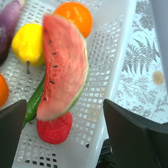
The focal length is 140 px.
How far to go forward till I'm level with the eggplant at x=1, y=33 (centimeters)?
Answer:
14.0
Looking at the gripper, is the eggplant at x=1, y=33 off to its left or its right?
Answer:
left
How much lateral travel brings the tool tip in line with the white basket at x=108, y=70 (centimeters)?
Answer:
right 7.4
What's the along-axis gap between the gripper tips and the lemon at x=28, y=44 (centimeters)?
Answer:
10.9
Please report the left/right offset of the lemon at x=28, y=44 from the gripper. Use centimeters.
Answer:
left 5.9
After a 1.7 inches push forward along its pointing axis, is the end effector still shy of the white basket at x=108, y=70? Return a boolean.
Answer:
True
